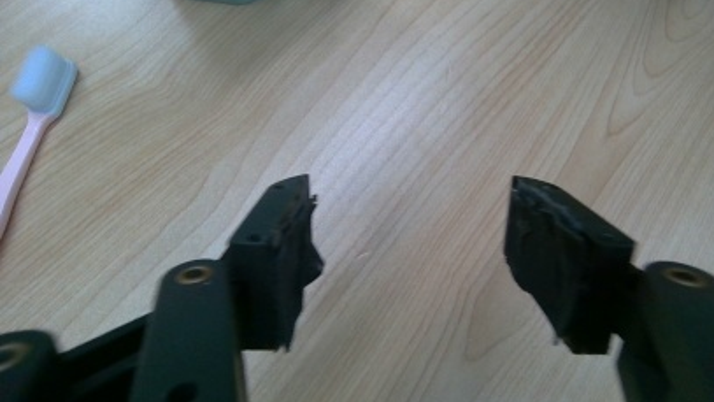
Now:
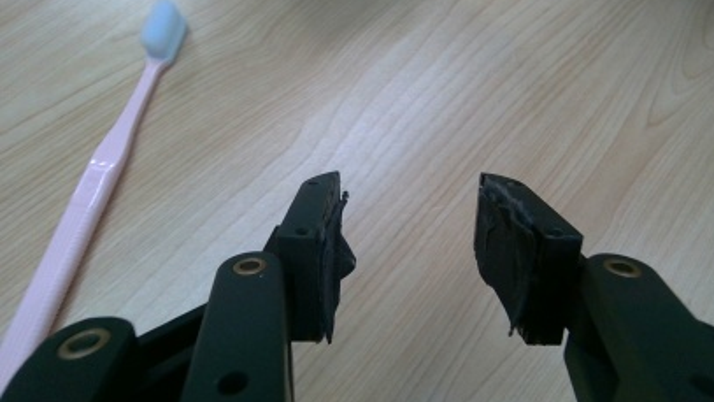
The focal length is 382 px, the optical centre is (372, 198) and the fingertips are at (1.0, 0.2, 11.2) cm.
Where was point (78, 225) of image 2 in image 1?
out of view
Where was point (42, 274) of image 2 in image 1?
out of view
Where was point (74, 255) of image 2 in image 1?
out of view
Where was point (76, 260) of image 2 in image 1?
out of view
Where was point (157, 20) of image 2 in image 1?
[30, 71]
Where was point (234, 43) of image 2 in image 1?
[131, 86]
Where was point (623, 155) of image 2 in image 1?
[581, 172]
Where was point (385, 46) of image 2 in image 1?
[302, 74]
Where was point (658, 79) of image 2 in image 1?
[617, 81]
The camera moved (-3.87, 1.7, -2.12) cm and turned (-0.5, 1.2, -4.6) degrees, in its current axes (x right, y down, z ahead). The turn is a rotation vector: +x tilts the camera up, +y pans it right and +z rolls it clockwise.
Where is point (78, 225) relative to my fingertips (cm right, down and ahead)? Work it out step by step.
Same point in image 1: out of view, so can't triangulate
Estimated depth ≈ 15.0 cm
Right of the camera ≈ -11.7 cm
Down from the camera ≈ 1.1 cm
Offset = (right, down, depth) - fingertips = (-11.7, 1.1, 15.0) - (1.0, 0.2, 11.2) = (-12.7, 0.9, 3.8) cm
Would the fingertips close on that exact spot? no
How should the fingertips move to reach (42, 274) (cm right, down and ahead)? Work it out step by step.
Same point in image 1: out of view, so can't triangulate
Estimated depth ≈ 14.3 cm
Right of the camera ≈ -12.5 cm
Down from the camera ≈ 2.9 cm
Offset = (right, down, depth) - fingertips = (-12.5, 2.9, 14.3) - (1.0, 0.2, 11.2) = (-13.5, 2.7, 3.1) cm
Would the fingertips close on that exact spot? no
